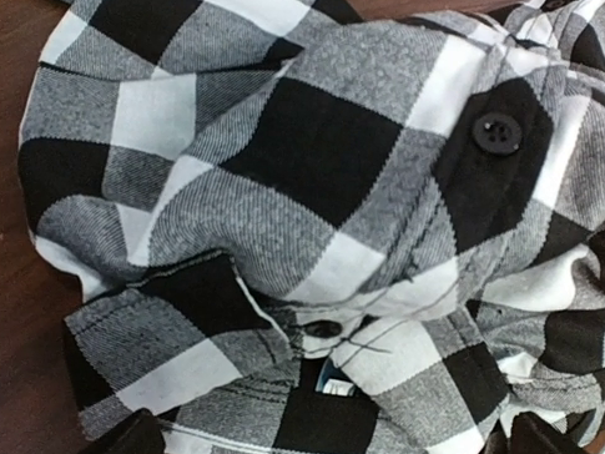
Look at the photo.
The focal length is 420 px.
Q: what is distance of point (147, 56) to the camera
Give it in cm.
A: Maybe 15.5 cm.
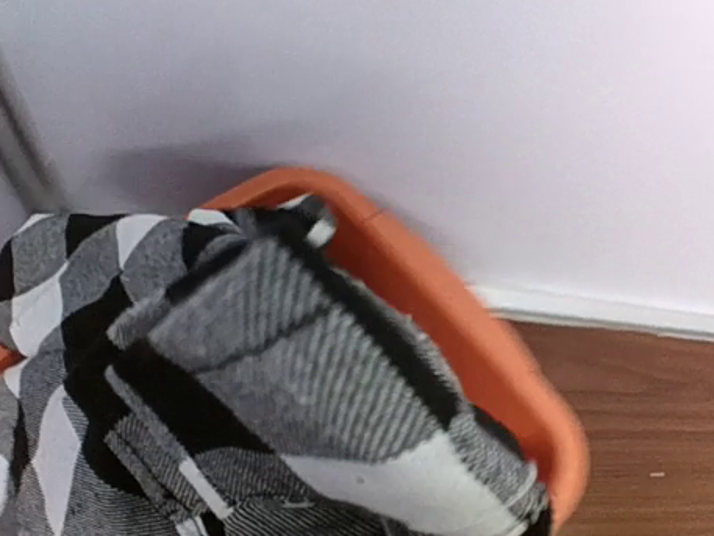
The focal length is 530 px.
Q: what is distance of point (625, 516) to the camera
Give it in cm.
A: Maybe 35.0 cm.
